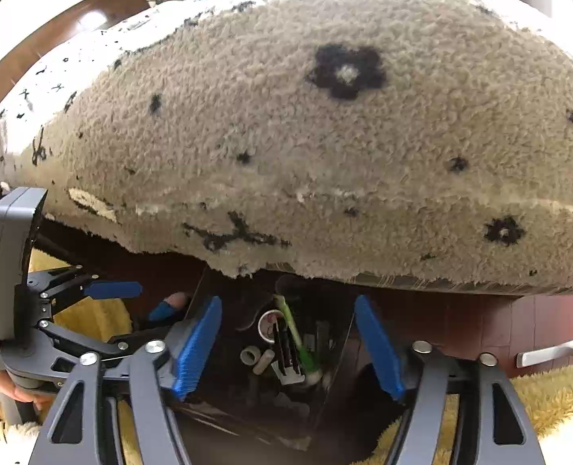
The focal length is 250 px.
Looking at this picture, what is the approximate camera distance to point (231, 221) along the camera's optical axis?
0.579 ft

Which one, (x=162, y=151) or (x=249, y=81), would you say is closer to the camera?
(x=249, y=81)

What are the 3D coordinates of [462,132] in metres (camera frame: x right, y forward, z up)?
(0.072, 0.076, 0.042)

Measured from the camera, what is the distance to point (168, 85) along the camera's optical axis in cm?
10.1

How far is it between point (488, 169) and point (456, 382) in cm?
9.1

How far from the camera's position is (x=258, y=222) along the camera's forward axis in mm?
167

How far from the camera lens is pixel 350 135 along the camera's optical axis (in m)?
0.096

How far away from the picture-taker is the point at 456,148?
0.083m

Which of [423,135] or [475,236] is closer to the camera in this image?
[423,135]

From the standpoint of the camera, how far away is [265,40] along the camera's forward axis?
0.081 metres

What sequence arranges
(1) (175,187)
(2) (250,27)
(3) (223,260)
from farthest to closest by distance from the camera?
(3) (223,260), (1) (175,187), (2) (250,27)

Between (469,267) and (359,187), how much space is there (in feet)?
0.354

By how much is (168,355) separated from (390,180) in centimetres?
11.8

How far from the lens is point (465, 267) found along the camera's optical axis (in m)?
0.142

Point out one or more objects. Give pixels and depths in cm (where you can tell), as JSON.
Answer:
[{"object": "white tape roll", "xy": [250, 356], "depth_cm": 42.9}, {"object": "yellow fluffy rug", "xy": [528, 394]}, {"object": "grey fleece blanket", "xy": [327, 134], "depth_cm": 9.9}, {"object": "green tube", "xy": [299, 342]}, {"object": "black trash bag", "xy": [367, 402]}]

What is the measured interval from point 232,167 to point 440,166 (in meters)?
0.105

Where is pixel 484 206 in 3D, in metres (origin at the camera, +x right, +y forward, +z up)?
(0.101, 0.096, 0.014)

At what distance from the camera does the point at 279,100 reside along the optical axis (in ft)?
0.307
